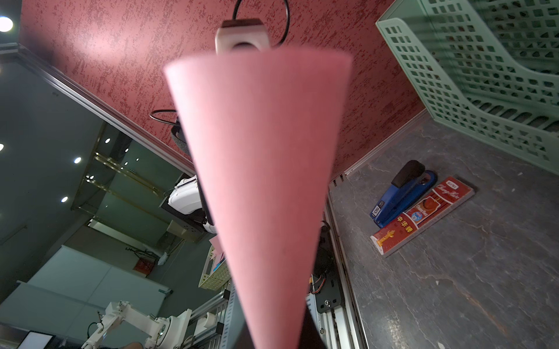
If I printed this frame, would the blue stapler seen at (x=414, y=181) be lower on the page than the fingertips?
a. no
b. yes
a. no
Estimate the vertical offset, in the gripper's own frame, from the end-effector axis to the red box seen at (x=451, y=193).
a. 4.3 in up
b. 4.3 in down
b. 4.3 in down
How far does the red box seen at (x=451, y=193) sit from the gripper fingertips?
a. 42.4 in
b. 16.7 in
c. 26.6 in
b. 16.7 in
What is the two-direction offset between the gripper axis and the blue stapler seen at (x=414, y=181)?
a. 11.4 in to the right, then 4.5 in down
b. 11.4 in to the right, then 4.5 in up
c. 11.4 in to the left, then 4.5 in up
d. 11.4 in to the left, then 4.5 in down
a. 11.4 in to the right, then 4.5 in down
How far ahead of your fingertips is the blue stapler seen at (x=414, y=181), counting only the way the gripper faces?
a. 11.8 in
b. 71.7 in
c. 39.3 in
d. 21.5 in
a. 11.8 in
